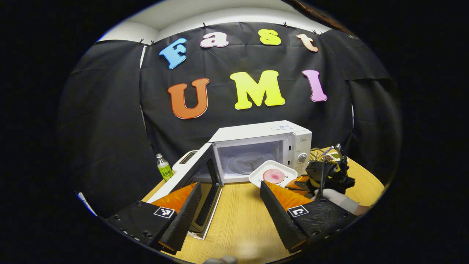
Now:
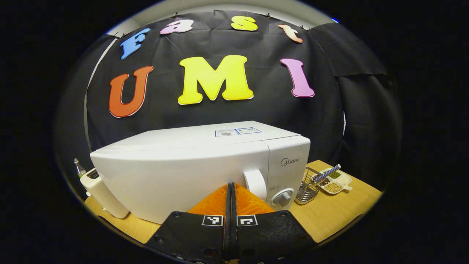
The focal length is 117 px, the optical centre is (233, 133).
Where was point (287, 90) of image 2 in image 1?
[307, 96]
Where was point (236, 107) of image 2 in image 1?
[274, 111]
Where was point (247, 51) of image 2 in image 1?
[277, 66]
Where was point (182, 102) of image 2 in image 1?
[238, 108]
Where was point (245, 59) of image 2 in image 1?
[277, 73]
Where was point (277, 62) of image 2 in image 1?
[300, 74]
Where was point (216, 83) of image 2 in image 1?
[260, 93]
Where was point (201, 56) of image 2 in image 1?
[245, 71]
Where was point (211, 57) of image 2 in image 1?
[253, 72]
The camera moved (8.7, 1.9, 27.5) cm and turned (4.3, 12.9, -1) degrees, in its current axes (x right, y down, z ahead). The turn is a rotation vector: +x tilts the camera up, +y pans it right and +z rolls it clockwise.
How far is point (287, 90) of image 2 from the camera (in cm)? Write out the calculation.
In image 1: (307, 96)
Lens distortion: too large to triangulate
Depth ≈ 52.5 cm
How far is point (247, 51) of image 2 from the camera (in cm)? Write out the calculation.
In image 1: (277, 66)
Lens distortion: too large to triangulate
Depth ≈ 48.3 cm
